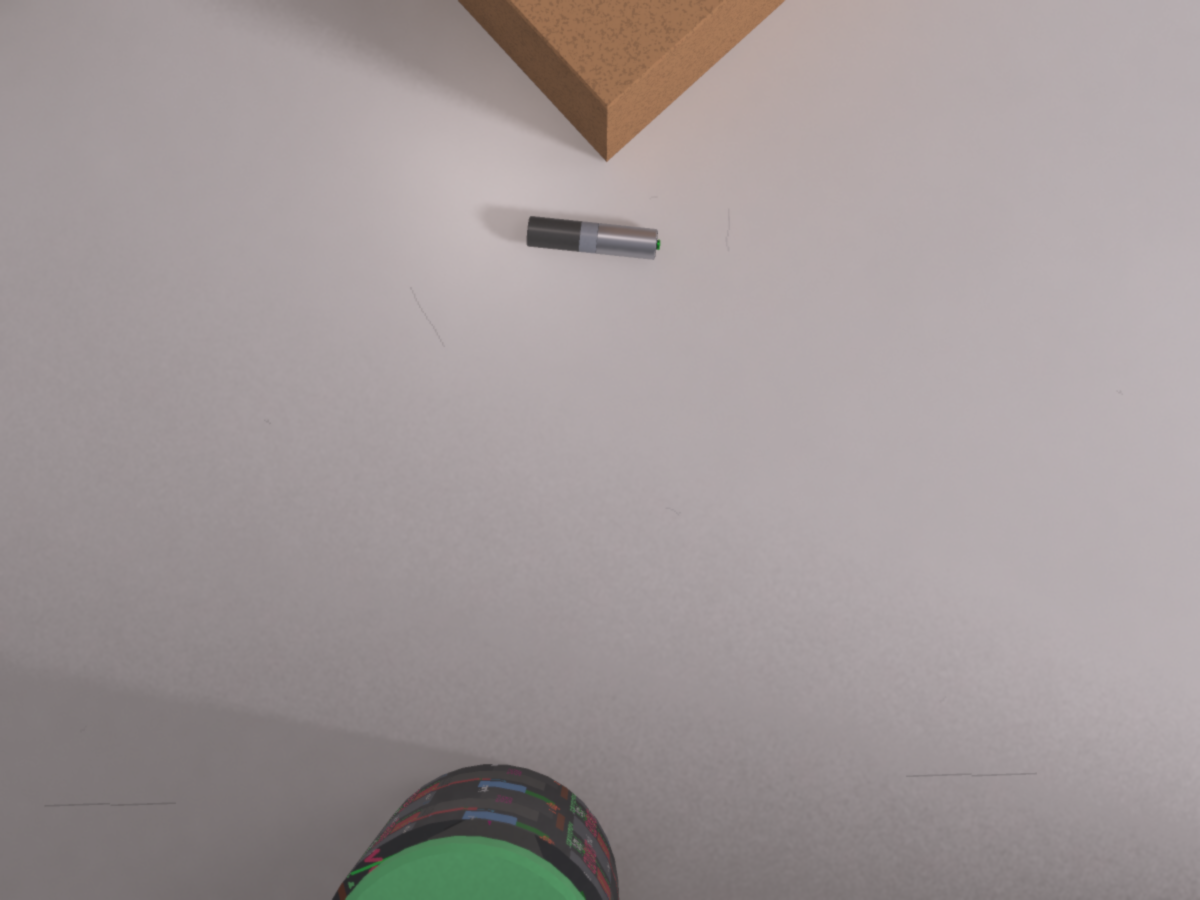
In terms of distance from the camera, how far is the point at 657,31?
540 millimetres

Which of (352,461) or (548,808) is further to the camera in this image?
(352,461)

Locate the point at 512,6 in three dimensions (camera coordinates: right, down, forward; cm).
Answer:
(-2.6, -13.4, 54.1)

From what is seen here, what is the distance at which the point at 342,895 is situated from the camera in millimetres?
479

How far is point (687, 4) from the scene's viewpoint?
0.540 meters

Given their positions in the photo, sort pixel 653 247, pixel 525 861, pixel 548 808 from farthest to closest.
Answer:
pixel 653 247 > pixel 548 808 > pixel 525 861

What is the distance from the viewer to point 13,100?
2.023ft

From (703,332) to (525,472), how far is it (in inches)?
3.05

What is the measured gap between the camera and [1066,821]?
1.982ft

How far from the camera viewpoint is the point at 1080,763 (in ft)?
1.986

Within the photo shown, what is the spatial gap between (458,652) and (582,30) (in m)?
0.211

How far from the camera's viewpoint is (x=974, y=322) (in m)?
0.613

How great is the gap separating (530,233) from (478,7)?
76 mm

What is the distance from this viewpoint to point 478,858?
0.461m

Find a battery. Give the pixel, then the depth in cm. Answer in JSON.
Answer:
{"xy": [592, 237], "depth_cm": 60.4}

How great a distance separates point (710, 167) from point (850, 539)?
0.136m

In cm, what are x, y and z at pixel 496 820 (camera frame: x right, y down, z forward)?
(-2.8, 10.0, 48.4)

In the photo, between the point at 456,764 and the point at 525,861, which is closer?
the point at 525,861
